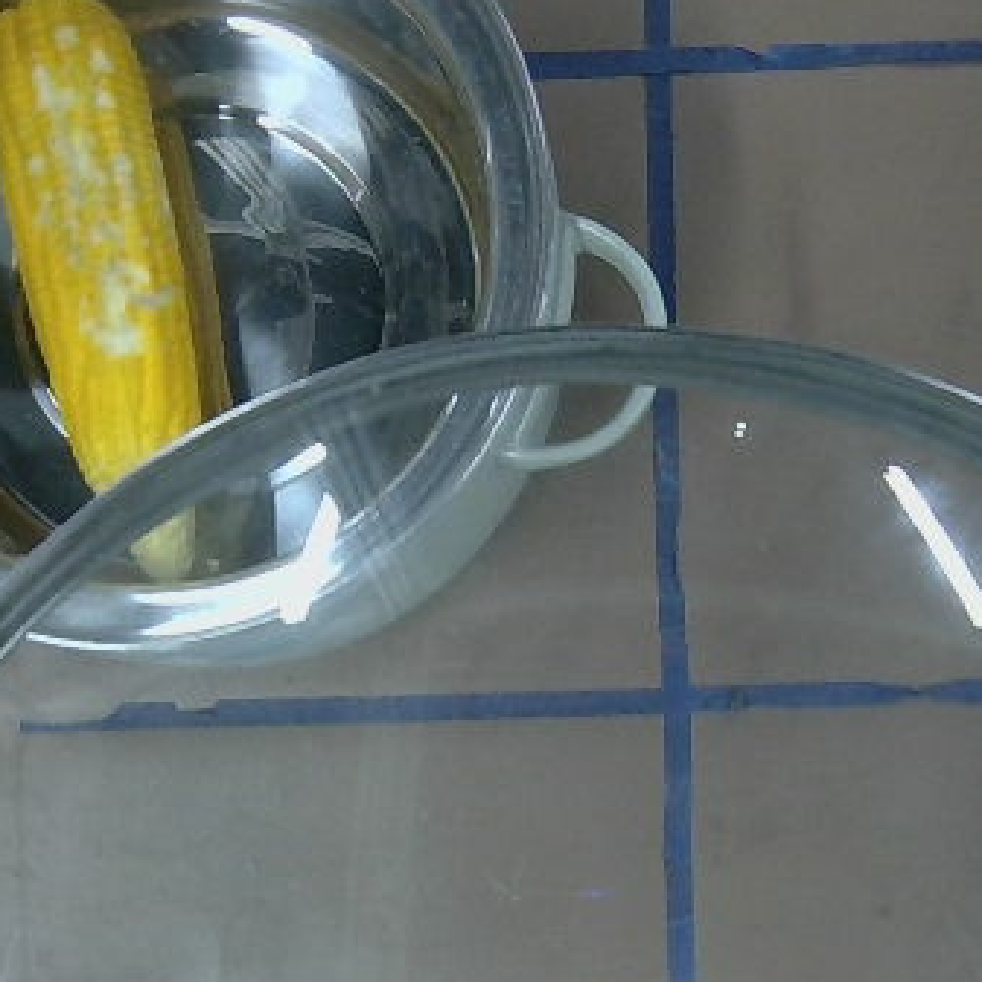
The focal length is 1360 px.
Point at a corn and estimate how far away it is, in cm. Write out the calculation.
Position in the image: (62, 85)
Edges: (18, 253), (174, 216)
Size in the image = sqrt((174 - 18)^2 + (253 - 216)^2) = 160 px
Actual size ≈ 4.9 cm
Depth = focal length * actual size / size in the image = 1360 * 4.9 / 160 = 41.7 cm
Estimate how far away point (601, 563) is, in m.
0.507
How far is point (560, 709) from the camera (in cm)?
51.2
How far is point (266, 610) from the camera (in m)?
0.397
